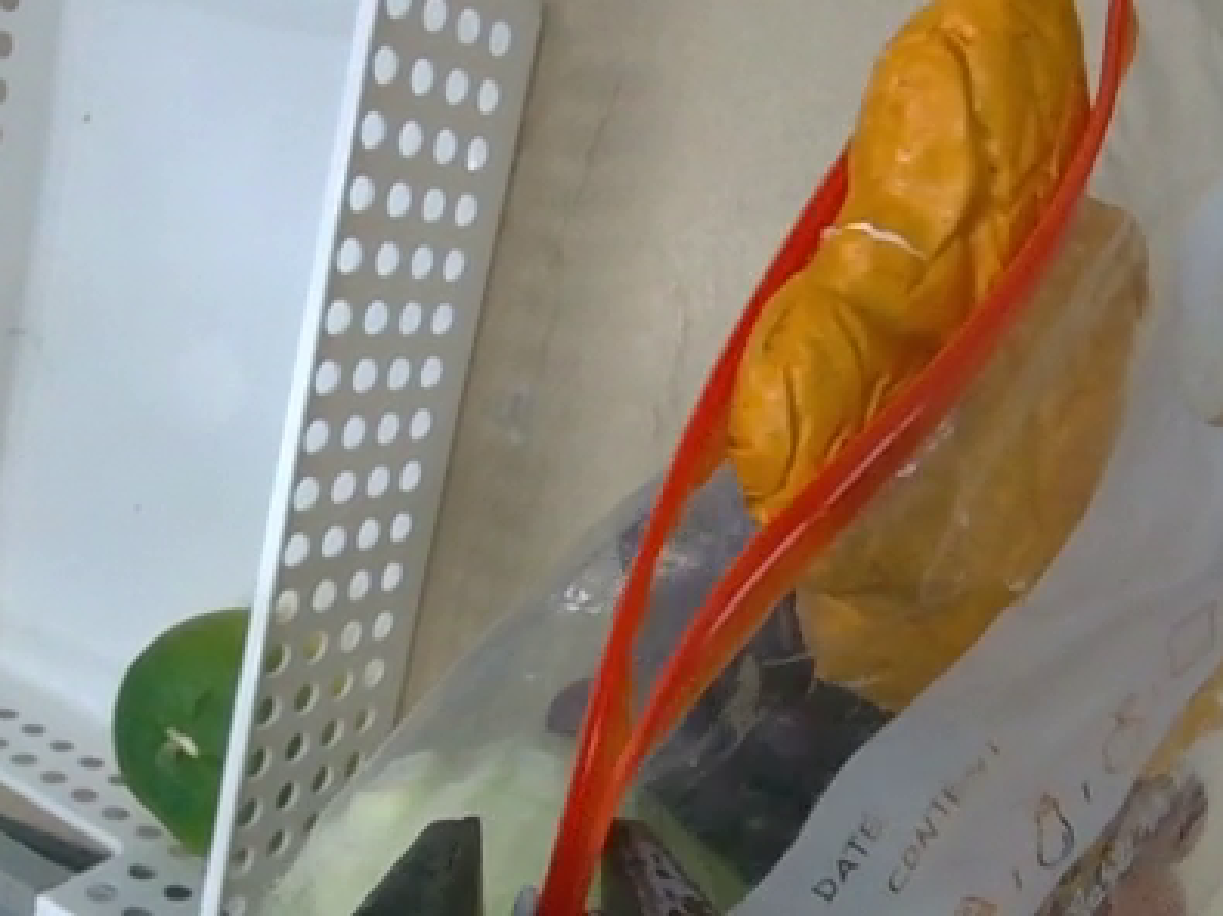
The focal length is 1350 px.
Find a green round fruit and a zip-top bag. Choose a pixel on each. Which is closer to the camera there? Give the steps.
Green round fruit: pixel (187, 719), depth ≈ 38.1 cm
Zip-top bag: pixel (1116, 601), depth ≈ 17.7 cm
Compare the depths: 17.7 < 38.1
Answer: zip-top bag
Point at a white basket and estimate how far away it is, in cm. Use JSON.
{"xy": [404, 230], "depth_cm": 33.9}
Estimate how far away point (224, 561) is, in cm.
44.6
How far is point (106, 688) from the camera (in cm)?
48.1
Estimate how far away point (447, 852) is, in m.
0.129
